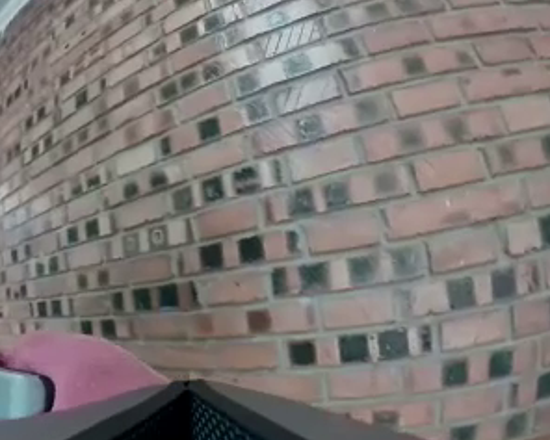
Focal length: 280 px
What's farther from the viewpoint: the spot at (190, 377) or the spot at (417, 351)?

The spot at (190, 377)

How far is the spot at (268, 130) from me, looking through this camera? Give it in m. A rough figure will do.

0.50m

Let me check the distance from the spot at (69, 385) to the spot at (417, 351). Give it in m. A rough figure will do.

0.47m

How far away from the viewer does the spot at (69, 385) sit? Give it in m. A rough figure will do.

0.10m

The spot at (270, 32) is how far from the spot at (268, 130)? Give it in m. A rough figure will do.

0.22m

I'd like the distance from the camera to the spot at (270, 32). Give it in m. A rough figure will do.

0.52m

